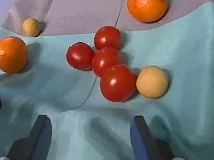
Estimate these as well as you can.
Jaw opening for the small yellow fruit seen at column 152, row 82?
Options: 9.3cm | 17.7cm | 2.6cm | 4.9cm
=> 2.6cm
